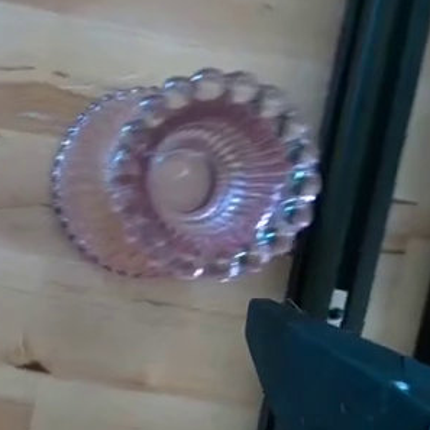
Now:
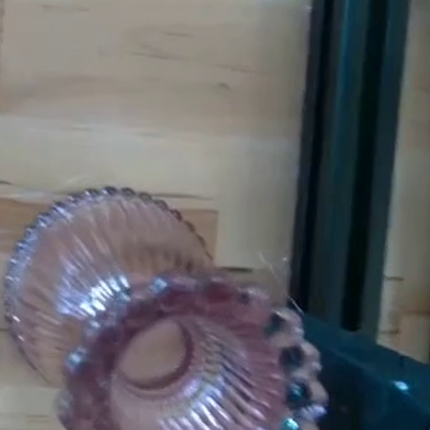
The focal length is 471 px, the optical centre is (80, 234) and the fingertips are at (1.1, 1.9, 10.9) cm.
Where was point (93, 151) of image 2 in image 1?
[145, 54]
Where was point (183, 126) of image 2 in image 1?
[227, 40]
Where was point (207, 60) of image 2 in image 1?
out of view
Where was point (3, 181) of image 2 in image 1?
[62, 73]
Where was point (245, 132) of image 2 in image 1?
[282, 51]
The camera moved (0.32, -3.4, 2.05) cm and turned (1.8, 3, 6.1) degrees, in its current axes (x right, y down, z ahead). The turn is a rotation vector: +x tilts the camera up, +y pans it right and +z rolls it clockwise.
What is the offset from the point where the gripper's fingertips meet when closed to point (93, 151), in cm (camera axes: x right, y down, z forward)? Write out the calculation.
In image 1: (145, 54)
Lens distortion: small
With the camera's turn undone = (145, 54) rotated by (-1.8, -3, -6.1) degrees = (101, 67)
Shift in y = 67 − 151 = -84 px
Pixels from centre = 67 − 234 = -167 px
Depth = (focal length × move down − pixels from centre × move ahead) ÷ shift = (471 × (-3.4) − (-167) × 2.05) ÷ (-84) = (-1601.4 − (-342.35)) ÷ (-84) = -1259.05 ÷ (-84) = 15.0 cm
Right of the camera = (x − centre x) × depth ÷ focal length = (93 − 80) × 15.0 ÷ 471 = 0.4 cm
Down from the camera = (y − centre y) × depth ÷ focal length = (151 − 234) × 15.0 ÷ 471 = -2.6 cm
Offset = (right, down, depth) − fingertips = (0.4, -2.6, 15.0) − (1.1, 1.9, 10.9) = (-0.7, -4.5, 4.1) cm
If I closed now, would that point be between the fingertips? no
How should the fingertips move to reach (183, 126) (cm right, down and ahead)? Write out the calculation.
In image 1: (227, 40)
Lens distortion: small
With the camera's turn undone = (227, 40) rotated by (-1.8, -3, -6.1) degrees = (179, 47)
Shift in y = 47 − 126 = -79 px
Pixels from centre = 47 − 234 = -187 px
Depth = (focal length × move down − pixels from centre × move ahead) ÷ shift = (471 × (-3.4) − (-187) × 2.05) ÷ (-79) = (-1601.4 − (-383.35)) ÷ (-79) = -1218.05 ÷ (-79) = 15.4 cm
Right of the camera = (x − centre x) × depth ÷ focal length = (183 − 80) × 15.4 ÷ 471 = 3.4 cm
Down from the camera = (y − centre y) × depth ÷ focal length = (126 − 234) × 15.4 ÷ 471 = -3.5 cm
Offset = (right, down, depth) − fingertips = (3.4, -3.5, 15.4) − (1.1, 1.9, 10.9) = (2.3, -5.4, 4.5) cm
If I closed now, would that point be between the fingertips? no
